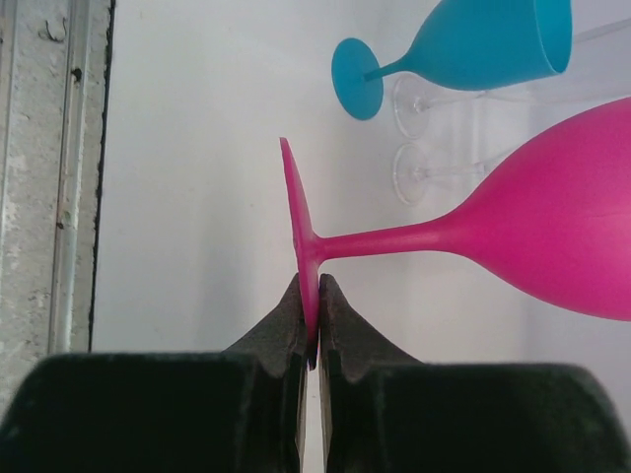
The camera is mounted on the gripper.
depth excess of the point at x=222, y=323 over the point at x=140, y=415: 235 millimetres.
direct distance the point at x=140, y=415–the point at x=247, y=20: 301 millimetres.
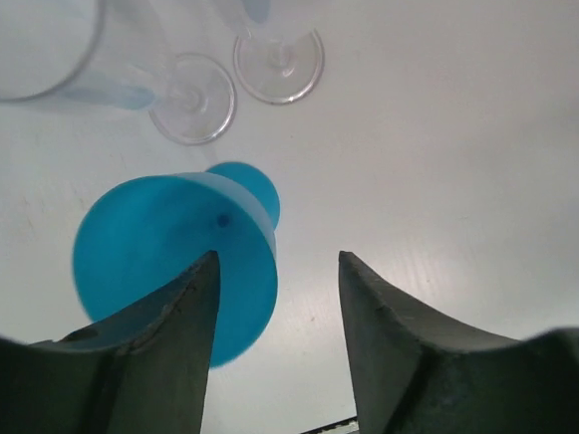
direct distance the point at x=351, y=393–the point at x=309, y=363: 47 millimetres.
